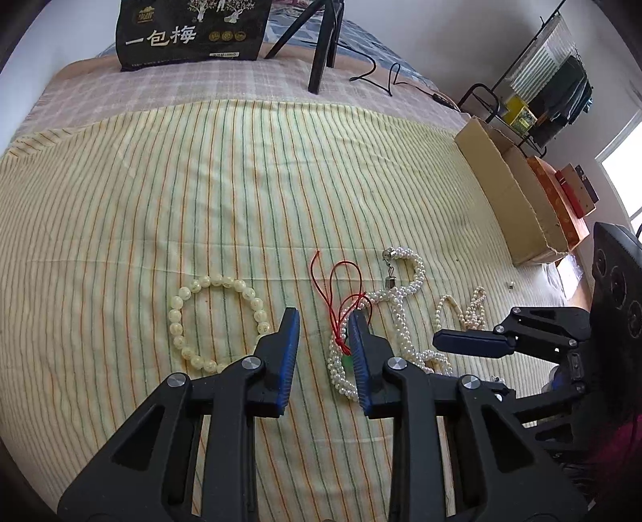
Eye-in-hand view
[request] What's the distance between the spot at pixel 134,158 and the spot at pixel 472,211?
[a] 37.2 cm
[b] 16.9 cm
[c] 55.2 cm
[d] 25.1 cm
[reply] [a]
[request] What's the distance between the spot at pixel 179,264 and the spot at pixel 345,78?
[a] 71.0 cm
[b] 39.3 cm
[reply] [b]
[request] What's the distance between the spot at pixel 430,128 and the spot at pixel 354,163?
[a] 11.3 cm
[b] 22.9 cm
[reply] [b]
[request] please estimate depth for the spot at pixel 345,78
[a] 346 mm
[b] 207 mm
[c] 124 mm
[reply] [a]
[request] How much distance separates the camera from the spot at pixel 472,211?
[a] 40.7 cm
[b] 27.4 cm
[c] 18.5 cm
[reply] [b]
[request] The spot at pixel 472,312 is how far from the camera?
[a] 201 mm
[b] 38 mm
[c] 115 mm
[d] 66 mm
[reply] [a]
